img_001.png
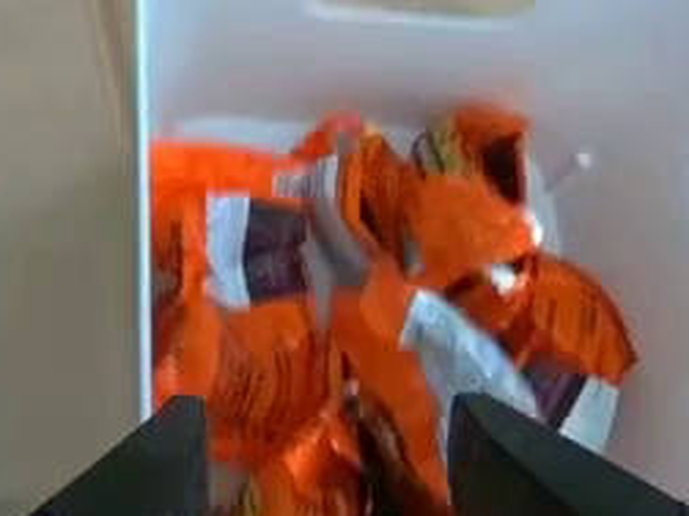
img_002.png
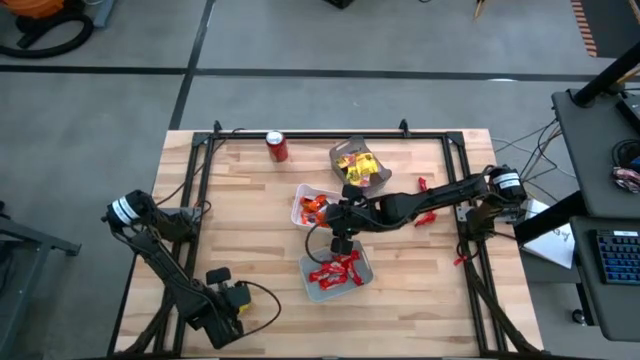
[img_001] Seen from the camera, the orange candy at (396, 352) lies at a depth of 19.1 centimetres.
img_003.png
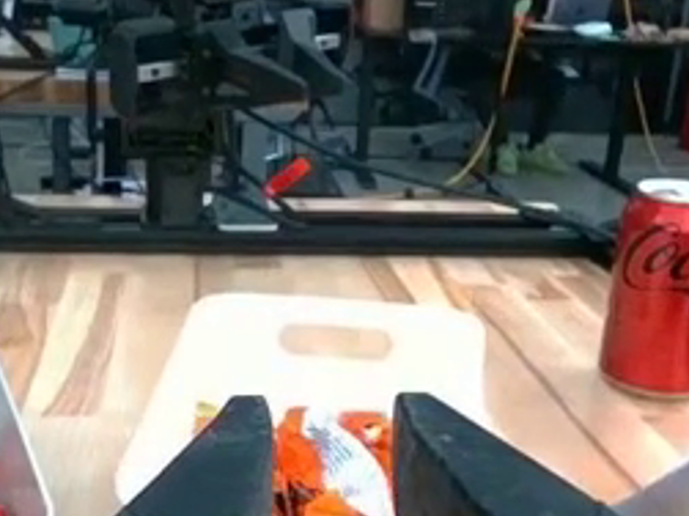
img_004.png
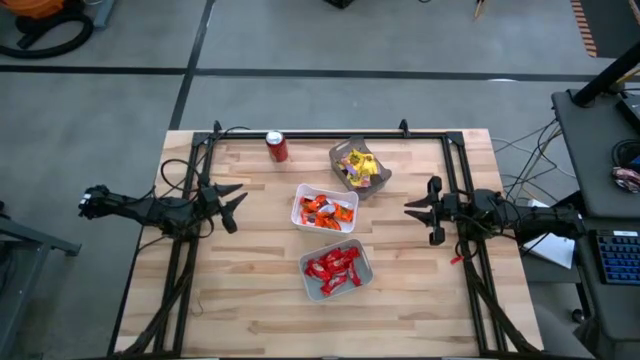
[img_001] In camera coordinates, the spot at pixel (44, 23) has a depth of 25.3 centimetres.
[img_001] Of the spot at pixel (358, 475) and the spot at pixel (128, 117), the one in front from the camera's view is the spot at pixel (358, 475).
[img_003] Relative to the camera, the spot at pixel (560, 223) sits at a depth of 83.8 centimetres.
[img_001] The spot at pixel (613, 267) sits 24.7 centimetres from the camera.
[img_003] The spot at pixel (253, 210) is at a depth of 78.9 centimetres.
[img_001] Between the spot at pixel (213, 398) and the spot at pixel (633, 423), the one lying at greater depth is the spot at pixel (633, 423).
